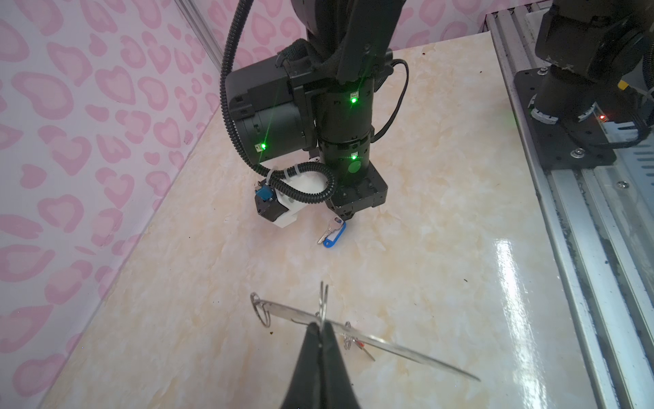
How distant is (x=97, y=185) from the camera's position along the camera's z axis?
1.519 ft

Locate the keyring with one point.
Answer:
(333, 235)

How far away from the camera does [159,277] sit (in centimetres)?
43.0

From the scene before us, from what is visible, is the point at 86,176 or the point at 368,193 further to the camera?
the point at 86,176

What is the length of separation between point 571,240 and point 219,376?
1.533 ft

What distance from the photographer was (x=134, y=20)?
0.523 m

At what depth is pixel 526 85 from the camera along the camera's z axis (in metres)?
0.384

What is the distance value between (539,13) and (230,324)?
2.620 feet

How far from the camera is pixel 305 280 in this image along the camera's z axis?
338 mm

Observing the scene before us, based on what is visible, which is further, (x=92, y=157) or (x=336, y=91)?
(x=92, y=157)

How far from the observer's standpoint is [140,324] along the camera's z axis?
390mm

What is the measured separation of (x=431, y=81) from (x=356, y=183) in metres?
0.354

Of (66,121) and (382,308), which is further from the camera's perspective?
(66,121)

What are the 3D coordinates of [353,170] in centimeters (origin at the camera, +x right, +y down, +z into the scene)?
(3.8, -3.4, 24.7)

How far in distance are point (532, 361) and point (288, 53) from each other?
352mm

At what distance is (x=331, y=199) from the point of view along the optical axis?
10.06 inches

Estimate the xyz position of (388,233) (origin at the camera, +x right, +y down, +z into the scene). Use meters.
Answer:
(0.104, 0.040, 0.336)

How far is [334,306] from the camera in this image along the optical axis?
30.9 centimetres
